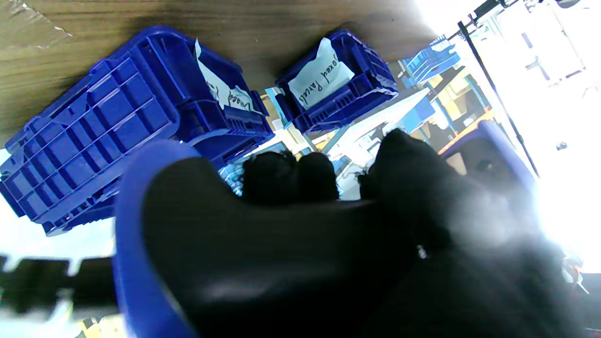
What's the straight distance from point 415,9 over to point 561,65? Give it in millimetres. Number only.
2914

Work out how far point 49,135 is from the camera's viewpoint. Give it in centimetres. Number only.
29.7

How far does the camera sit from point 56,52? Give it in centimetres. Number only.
27.5

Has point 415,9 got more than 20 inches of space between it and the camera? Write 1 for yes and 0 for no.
1

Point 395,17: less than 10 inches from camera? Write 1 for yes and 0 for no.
0

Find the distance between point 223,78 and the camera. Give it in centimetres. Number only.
39.7

